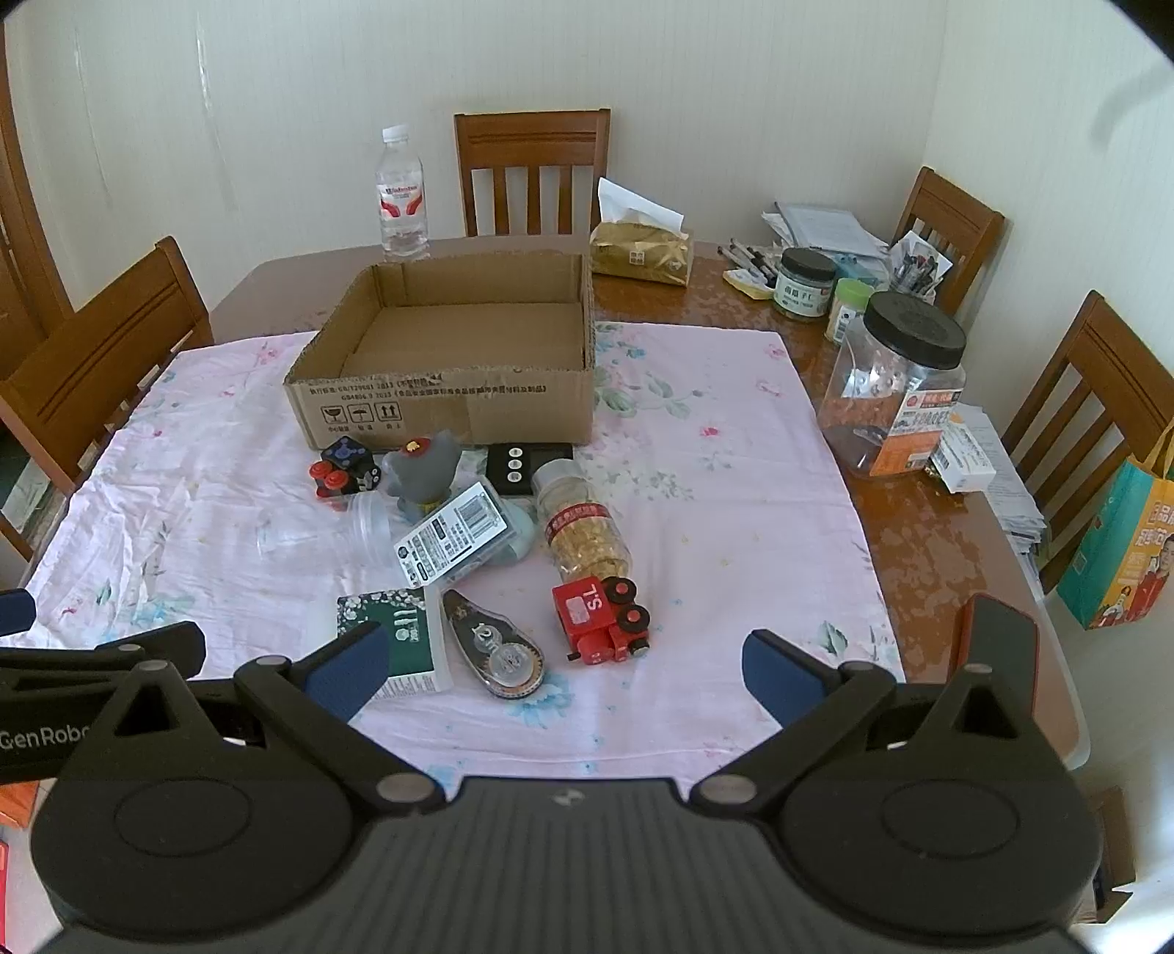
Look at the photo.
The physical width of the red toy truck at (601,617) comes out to five centimetres.
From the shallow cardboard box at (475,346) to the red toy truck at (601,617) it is thirty-four centimetres.
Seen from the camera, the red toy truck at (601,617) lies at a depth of thirty-two centimetres.
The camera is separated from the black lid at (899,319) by thirty-five centimetres.
